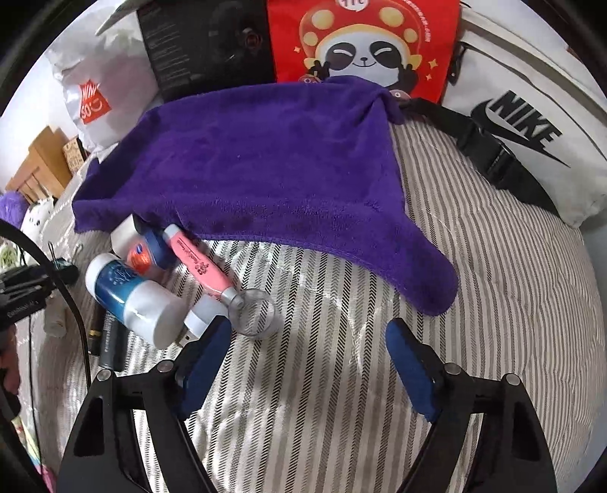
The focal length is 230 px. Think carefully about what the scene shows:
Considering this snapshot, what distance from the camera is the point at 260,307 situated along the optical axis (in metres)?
0.14

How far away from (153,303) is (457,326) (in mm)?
182

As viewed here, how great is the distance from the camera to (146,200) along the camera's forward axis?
14.2 cm

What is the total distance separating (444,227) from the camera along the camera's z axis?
0.16m

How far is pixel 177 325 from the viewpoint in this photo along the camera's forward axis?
0.12 m

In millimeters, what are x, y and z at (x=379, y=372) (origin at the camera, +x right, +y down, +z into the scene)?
(40, 64, 115)

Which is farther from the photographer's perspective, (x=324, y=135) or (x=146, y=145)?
(x=146, y=145)

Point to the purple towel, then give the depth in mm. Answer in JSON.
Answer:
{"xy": [266, 159], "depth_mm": 199}

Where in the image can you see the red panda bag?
[360,42]

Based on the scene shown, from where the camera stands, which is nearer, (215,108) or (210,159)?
(210,159)

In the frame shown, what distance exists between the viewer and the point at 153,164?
21.9 centimetres

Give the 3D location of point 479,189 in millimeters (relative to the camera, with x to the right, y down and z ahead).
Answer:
(173, -68, 182)

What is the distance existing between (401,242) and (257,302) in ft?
0.30

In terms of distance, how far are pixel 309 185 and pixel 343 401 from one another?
152 mm

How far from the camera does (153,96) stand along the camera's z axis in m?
0.27

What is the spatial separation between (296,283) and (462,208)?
0.16 metres

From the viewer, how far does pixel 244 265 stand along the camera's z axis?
15.2 cm

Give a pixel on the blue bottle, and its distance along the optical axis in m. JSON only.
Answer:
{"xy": [118, 284], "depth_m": 0.105}

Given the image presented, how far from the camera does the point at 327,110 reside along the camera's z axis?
0.763 feet

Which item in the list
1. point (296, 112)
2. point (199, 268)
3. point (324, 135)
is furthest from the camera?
point (296, 112)
